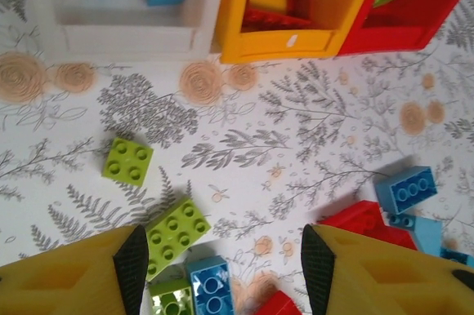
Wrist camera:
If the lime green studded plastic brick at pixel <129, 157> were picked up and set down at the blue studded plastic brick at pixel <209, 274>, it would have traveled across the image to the right.
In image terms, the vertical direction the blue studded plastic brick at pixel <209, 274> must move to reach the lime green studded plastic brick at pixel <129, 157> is up.
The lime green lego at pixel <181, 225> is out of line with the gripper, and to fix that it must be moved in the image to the right.
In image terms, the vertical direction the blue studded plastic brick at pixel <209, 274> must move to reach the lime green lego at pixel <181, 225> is up.
